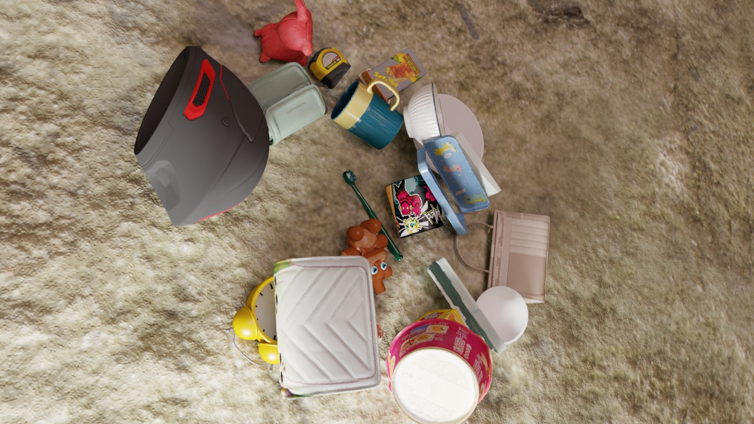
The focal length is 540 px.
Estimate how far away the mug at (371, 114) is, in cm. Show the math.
Edges: (343, 92), (400, 129)
Physical size ≈ 12.1 cm
Size in the image = √((400 − 343)² + (129 − 92)²) = 68 px
Distance from the camera = focal length × physical size / size in the image = 540 × 12.1 / 68 = 96.1 cm
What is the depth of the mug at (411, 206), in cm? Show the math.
Edges: (406, 178), (423, 232)
Physical size ≈ 10.4 cm
Size in the image = √((423 − 406)² + (232 − 178)²) = 57 px
Distance from the camera = focal length × physical size / size in the image = 540 × 10.4 / 57 = 98.5 cm
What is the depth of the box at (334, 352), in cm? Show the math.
Edges: (277, 349), (379, 349)
Physical size ≈ 16.6 cm
Size in the image = 379 − 277 = 102 px
Distance from the camera = focal length × physical size / size in the image = 540 × 16.6 / 102 = 87.9 cm
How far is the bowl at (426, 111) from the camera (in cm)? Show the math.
Edges: (431, 83), (417, 147)
Physical size ≈ 12.0 cm
Size in the image = √((431 − 417)² + (147 − 83)²) = 66 px
Distance from the camera = focal length × physical size / size in the image = 540 × 12.0 / 66 = 98.2 cm
